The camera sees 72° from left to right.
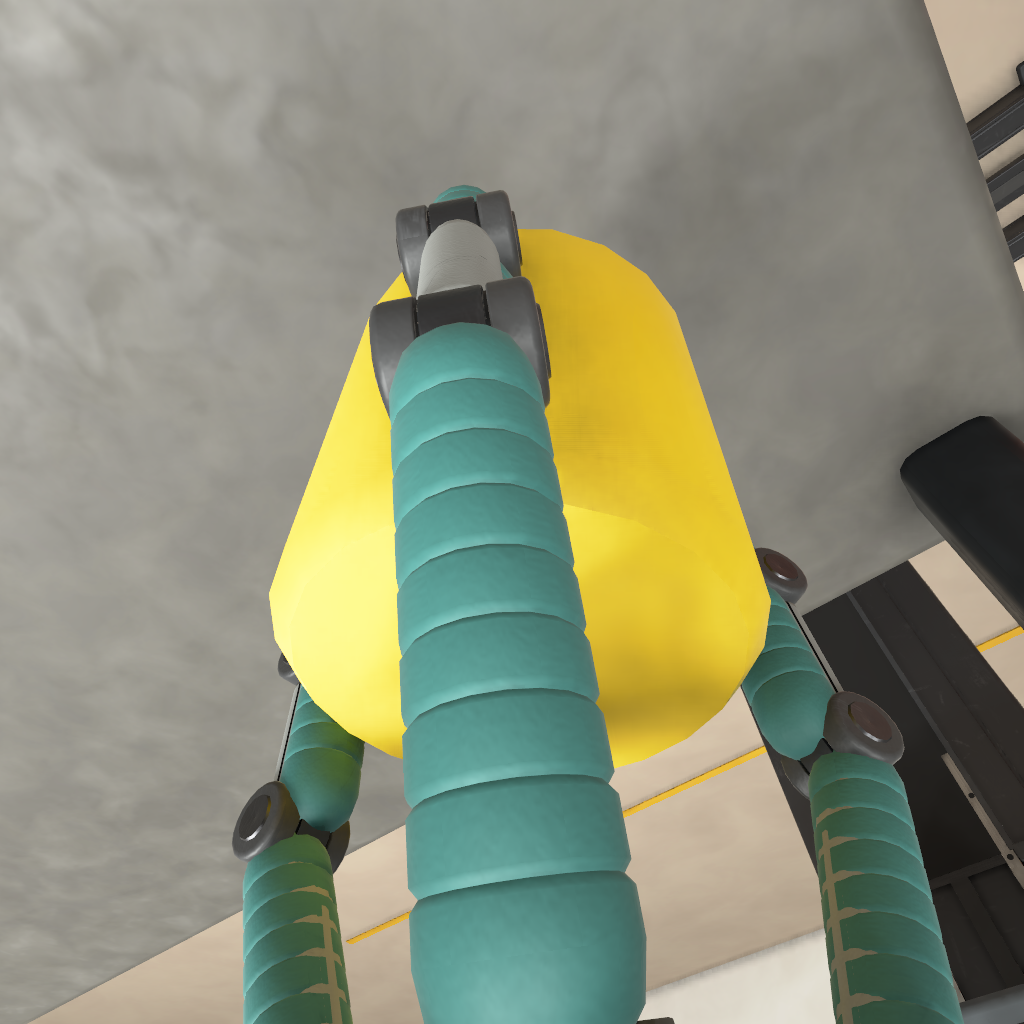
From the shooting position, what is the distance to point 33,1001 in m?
0.81

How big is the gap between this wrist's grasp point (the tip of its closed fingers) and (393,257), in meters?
0.20

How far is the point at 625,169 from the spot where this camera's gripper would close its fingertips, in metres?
0.21

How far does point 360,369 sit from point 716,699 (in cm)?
9.5

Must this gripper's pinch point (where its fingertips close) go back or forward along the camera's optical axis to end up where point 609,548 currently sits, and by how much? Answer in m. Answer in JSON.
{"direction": "back", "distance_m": 0.071}

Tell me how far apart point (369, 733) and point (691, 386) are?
0.310 ft

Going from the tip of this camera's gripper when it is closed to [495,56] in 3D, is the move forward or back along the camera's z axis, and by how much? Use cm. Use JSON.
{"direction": "forward", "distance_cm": 11.2}

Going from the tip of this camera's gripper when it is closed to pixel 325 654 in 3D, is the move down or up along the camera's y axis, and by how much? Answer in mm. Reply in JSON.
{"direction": "down", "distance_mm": 38}

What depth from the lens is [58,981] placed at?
0.79 metres

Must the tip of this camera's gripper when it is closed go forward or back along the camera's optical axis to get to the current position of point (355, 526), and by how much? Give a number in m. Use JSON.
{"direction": "back", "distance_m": 0.070}

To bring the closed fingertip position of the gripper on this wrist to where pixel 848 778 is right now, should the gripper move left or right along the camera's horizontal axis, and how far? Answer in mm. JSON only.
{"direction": "right", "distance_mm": 59}

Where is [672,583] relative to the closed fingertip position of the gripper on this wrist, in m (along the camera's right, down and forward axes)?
(0.025, 0.025, -0.066)

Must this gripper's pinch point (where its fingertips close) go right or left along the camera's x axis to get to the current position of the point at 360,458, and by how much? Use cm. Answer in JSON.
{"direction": "left", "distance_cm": 2.3}

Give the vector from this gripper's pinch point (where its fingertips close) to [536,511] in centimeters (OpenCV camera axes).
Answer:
(0.3, 1.3, -11.6)

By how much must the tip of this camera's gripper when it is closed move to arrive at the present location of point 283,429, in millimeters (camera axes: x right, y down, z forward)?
(-124, -31, 209)

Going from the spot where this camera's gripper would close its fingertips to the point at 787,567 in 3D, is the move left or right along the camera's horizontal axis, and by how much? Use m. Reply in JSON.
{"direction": "right", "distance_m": 0.064}

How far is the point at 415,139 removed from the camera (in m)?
0.30

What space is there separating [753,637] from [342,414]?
3.34 inches

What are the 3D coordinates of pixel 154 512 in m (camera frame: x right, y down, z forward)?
(-0.208, 0.000, 0.412)

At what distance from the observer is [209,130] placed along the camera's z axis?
296 mm
